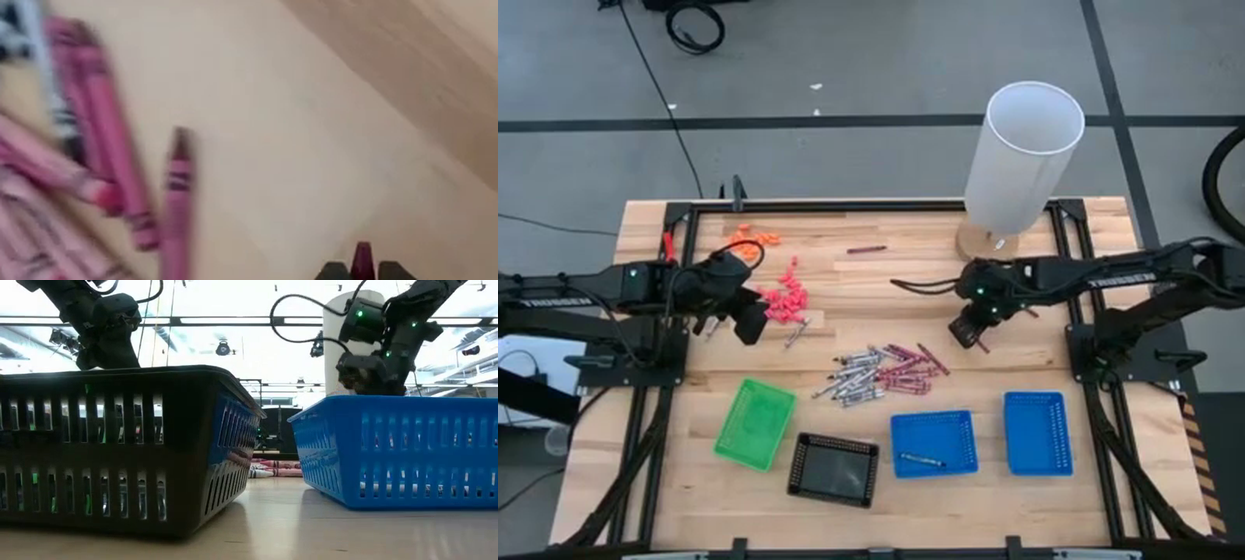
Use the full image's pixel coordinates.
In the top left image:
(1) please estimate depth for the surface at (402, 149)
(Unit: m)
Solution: 0.158 m
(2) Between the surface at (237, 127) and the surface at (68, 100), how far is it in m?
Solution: 0.069 m
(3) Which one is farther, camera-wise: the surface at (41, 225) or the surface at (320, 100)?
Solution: the surface at (41, 225)
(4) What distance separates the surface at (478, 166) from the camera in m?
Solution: 0.147 m
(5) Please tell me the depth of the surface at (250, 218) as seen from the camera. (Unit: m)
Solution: 0.177 m
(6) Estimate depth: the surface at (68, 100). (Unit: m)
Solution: 0.206 m
